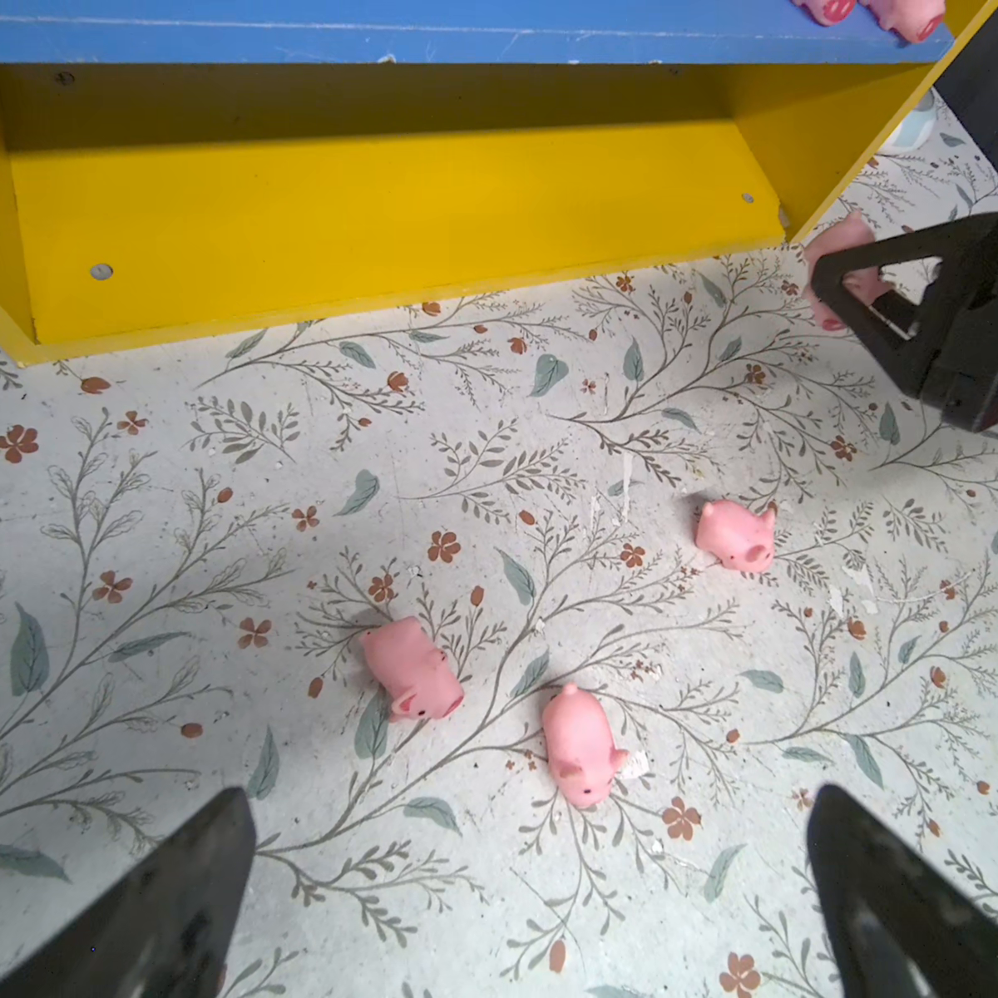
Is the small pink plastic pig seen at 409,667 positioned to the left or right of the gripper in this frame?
left
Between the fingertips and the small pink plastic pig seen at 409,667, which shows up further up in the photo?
the small pink plastic pig seen at 409,667
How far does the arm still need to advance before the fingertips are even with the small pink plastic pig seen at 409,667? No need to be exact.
12 centimeters
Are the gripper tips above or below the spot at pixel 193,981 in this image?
above
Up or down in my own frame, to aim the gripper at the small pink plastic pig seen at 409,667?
down
